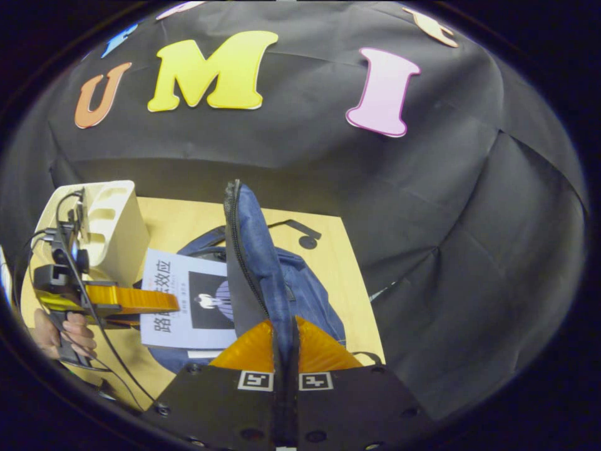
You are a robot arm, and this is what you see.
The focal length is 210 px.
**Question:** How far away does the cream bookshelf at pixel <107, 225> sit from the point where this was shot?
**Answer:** ~28.2 cm

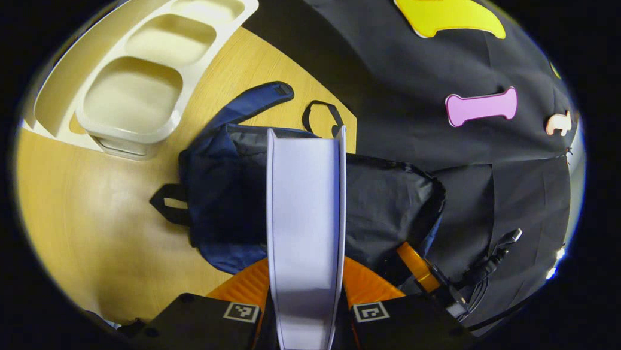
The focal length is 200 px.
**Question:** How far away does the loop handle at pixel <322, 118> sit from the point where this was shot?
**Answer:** ~51.0 cm

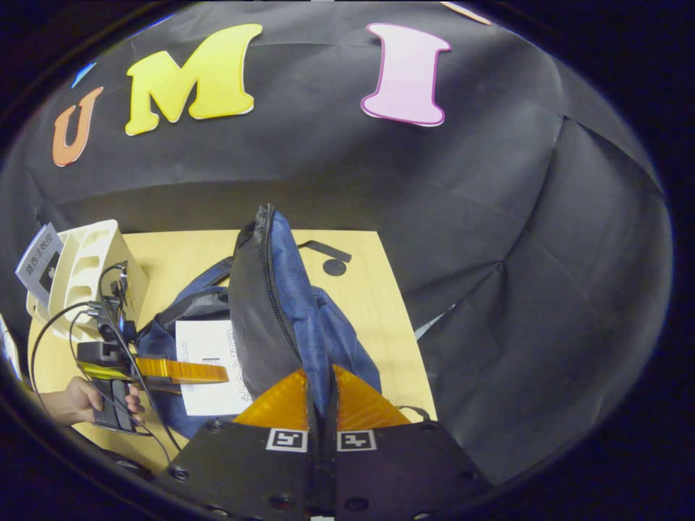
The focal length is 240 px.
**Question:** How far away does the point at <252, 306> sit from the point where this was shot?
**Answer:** ~14.9 cm

